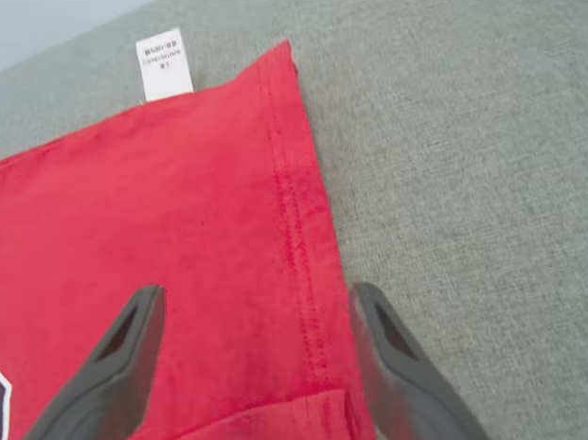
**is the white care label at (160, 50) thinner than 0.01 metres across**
No

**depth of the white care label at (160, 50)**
22.9 centimetres.

